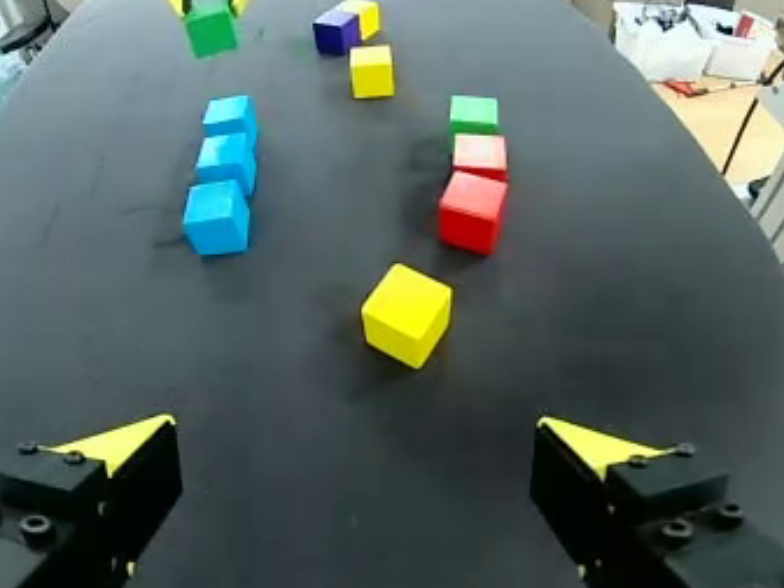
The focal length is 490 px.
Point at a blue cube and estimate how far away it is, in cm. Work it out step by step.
Location: (215, 222)
Edges: (217, 183), (217, 255)
Size in pixels = 255 - 183 = 72 px
Real size ≈ 4.2 cm
Depth = focal length * real size / size in pixels = 490 * 4.2 / 72 = 28.6 cm
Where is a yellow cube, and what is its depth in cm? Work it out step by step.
Location: (407, 311)
Edges: (385, 353), (426, 277)
Size in pixels = sqrt((426 - 385)^2 + (353 - 277)^2) = 86 px
Real size ≈ 4.0 cm
Depth = focal length * real size / size in pixels = 490 * 4.0 / 86 = 22.8 cm
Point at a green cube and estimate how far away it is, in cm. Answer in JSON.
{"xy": [474, 113], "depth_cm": 29.7}
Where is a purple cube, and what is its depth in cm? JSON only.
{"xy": [339, 31], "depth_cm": 39.8}
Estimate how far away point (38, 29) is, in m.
1.79
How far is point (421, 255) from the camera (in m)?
0.27
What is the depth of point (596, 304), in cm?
23.7
